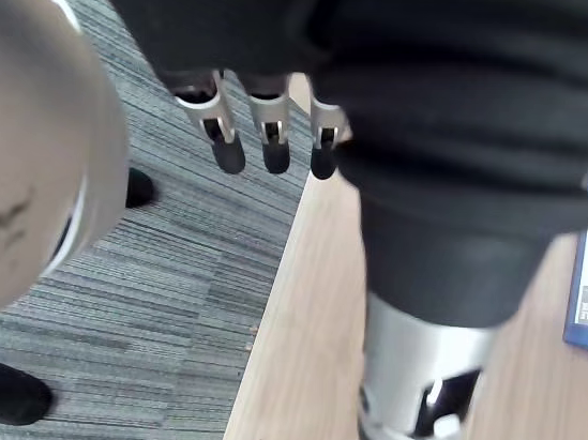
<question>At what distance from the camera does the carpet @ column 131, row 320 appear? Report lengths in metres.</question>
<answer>0.537</answer>
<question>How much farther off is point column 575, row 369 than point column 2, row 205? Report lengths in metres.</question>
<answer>0.139</answer>
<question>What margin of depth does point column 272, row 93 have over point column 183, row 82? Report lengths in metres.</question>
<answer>0.028</answer>
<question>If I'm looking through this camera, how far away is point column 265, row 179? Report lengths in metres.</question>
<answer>0.644</answer>
